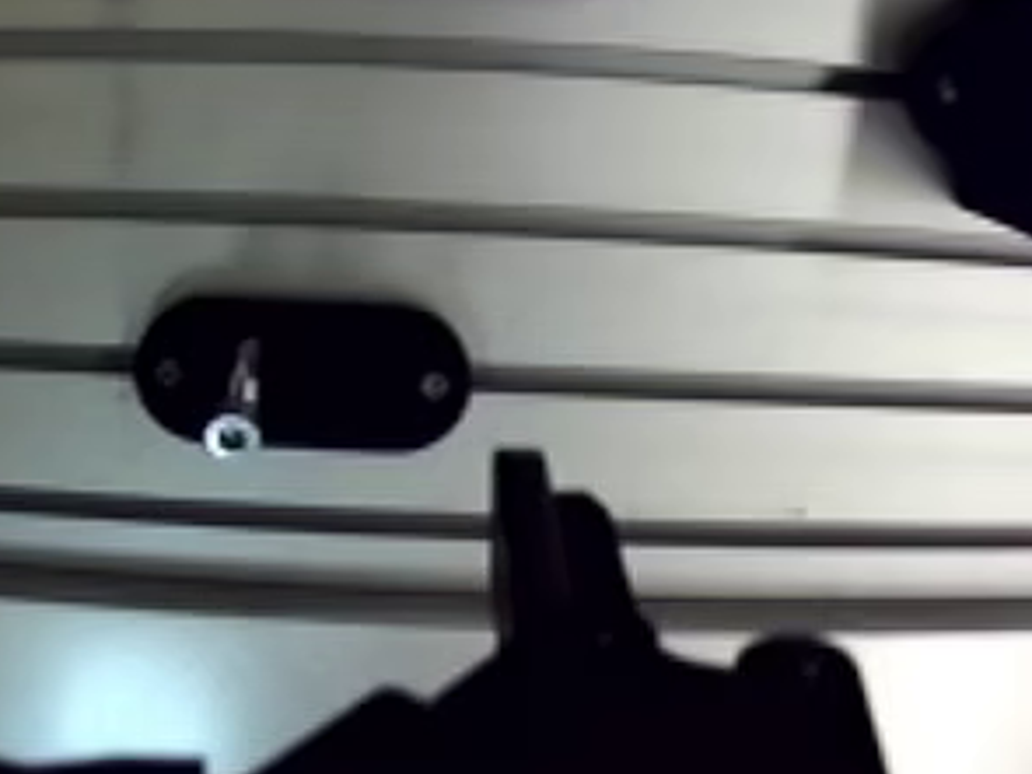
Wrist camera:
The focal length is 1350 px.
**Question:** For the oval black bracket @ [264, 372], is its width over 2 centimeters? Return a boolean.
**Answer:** True

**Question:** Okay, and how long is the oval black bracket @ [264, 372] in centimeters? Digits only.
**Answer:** 10.4

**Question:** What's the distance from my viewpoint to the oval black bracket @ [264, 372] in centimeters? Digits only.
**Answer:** 40.3

